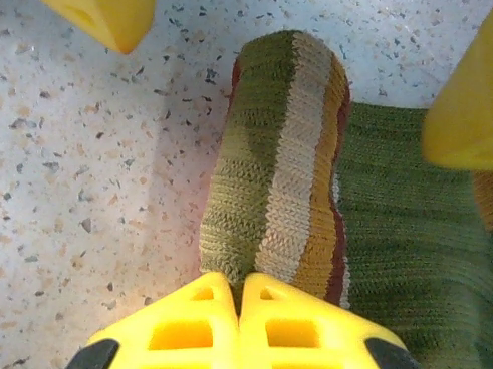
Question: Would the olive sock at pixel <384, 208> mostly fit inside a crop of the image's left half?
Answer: no

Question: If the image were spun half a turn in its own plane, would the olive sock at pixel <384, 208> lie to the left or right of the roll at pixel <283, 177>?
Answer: left

